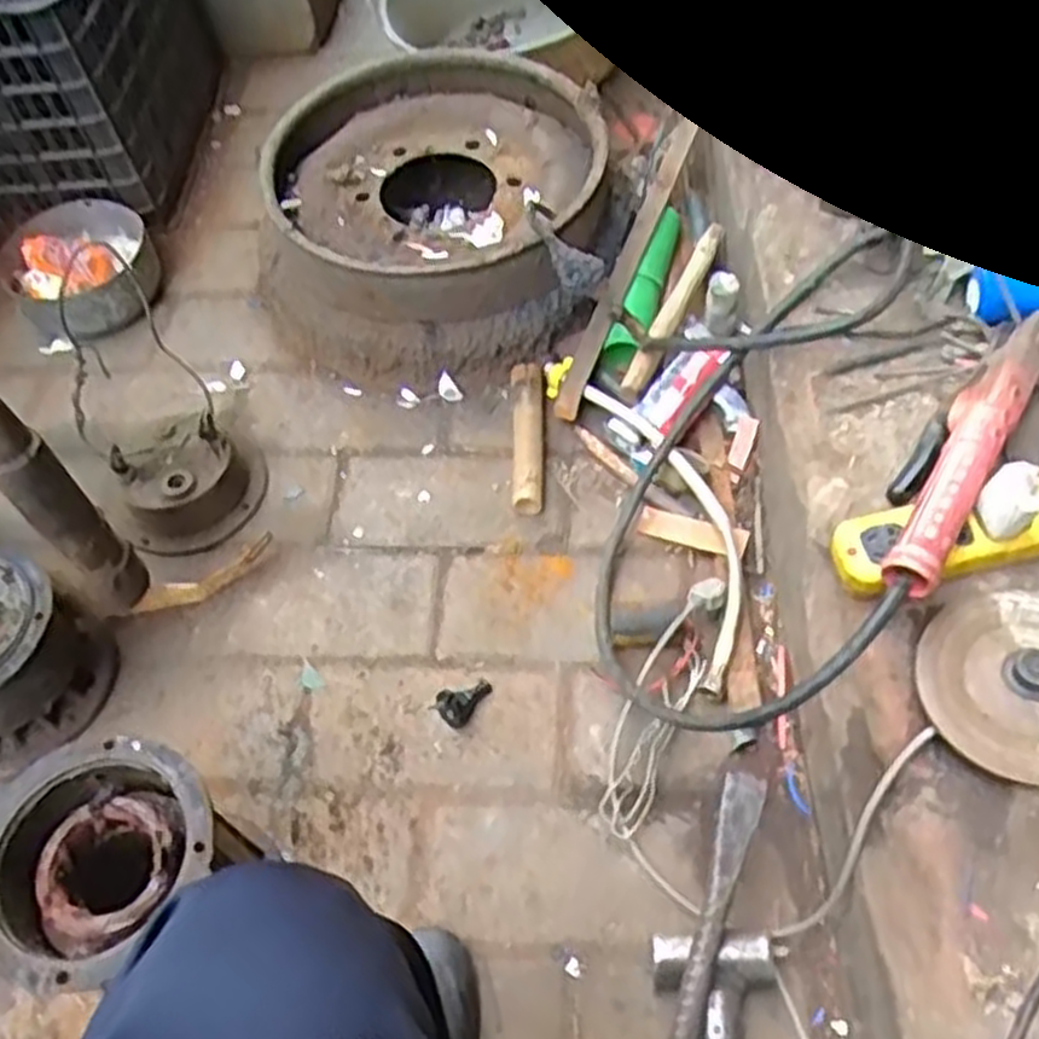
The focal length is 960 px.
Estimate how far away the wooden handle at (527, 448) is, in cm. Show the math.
Edge pixels: (526, 363), (529, 515)
Actual size ≈ 16.3 cm
Size in pixels = √((529 − 526)² + (515 − 363)²) = 152 px
Distance = focal length × actual size / size in pixels = 960 × 16.3 / 152 = 102.9 cm
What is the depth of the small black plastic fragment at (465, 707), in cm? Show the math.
Edge pixels: (484, 679), (449, 726)
Actual size ≈ 5.4 cm
Size in pixels = √((484 − 449)² + (726 − 679)²) = 59 px
Distance = focal length × actual size / size in pixels = 960 × 5.4 / 59 = 87.9 cm
